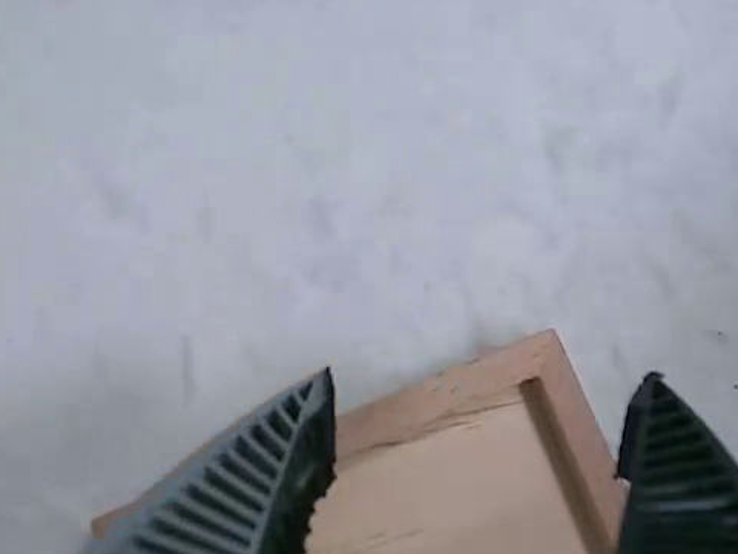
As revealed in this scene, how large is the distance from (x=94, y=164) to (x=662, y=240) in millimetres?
157

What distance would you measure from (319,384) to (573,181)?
0.11 metres

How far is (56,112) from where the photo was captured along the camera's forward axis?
187 millimetres

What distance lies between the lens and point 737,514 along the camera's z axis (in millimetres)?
88

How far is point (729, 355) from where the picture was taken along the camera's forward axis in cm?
18.9

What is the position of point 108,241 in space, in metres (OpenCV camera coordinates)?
(-0.068, -0.009, 0.181)

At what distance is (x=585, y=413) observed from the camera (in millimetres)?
180

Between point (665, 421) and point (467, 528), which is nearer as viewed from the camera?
point (665, 421)

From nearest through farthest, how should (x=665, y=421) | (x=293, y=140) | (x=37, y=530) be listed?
(x=665, y=421), (x=37, y=530), (x=293, y=140)

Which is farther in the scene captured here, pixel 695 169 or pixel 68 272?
pixel 695 169

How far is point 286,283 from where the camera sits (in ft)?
0.60

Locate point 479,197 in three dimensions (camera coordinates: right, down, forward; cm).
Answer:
(3.1, -2.2, 19.3)

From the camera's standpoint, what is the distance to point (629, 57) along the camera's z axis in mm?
206

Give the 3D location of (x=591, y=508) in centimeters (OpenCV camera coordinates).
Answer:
(5.6, 5.8, 17.5)

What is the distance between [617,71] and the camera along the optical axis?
0.20 m

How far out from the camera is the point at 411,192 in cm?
19.1

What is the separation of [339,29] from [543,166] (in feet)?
0.23

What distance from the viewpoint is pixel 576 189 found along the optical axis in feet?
0.64

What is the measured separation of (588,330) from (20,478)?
0.15 meters

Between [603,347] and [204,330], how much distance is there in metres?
0.11

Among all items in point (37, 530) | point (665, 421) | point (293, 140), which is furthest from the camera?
point (293, 140)

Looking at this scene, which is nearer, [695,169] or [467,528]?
[467,528]

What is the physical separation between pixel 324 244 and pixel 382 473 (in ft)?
0.20
